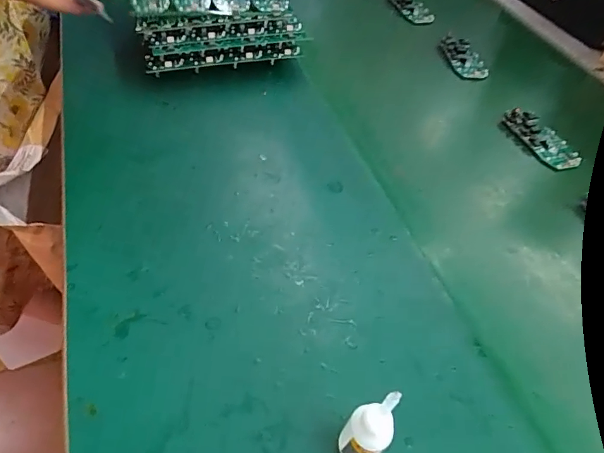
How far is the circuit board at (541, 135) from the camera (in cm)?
51.6
